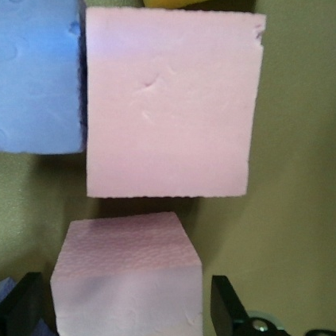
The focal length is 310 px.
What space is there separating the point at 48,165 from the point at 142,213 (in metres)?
0.059

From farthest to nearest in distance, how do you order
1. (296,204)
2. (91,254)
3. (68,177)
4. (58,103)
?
(296,204), (68,177), (91,254), (58,103)

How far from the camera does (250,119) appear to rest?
0.111m

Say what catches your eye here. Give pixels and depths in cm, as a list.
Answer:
- pink cube [128, 300]: 11.8 cm

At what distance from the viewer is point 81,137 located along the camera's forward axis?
0.104m

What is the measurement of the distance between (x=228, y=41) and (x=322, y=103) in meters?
0.101

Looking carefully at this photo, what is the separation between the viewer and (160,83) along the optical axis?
104 mm

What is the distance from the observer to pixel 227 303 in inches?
4.85

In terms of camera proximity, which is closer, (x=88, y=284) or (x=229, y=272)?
(x=88, y=284)

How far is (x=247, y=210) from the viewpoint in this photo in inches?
7.33

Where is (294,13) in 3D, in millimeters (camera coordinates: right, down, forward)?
(66, -81, 168)

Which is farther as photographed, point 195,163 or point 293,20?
point 293,20

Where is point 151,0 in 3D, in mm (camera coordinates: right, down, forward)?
(-8, -74, 137)

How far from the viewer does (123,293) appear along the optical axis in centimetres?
11.7

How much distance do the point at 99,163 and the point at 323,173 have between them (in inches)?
5.64

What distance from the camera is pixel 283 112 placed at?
17.8 centimetres

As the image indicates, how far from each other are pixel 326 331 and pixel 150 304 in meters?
0.061

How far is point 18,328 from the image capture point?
4.72 inches
